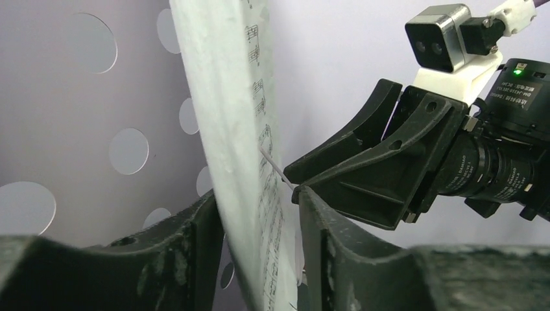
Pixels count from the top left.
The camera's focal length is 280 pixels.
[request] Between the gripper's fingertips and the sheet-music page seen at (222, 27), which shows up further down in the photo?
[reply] The gripper's fingertips.
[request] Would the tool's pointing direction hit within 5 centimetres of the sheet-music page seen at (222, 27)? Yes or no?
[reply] No.
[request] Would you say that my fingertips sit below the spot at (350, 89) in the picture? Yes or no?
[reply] Yes.
